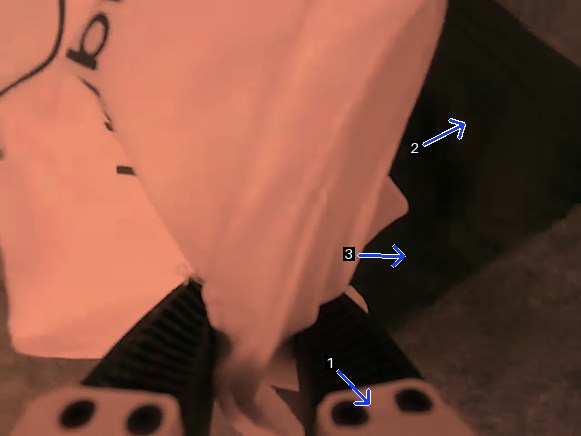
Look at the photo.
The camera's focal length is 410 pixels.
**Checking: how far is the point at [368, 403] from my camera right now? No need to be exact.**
Approximately 7 centimetres.

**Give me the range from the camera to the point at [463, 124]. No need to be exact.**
Approximately 16 centimetres.

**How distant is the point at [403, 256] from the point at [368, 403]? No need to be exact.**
Approximately 11 centimetres.

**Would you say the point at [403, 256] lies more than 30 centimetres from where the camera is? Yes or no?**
No.

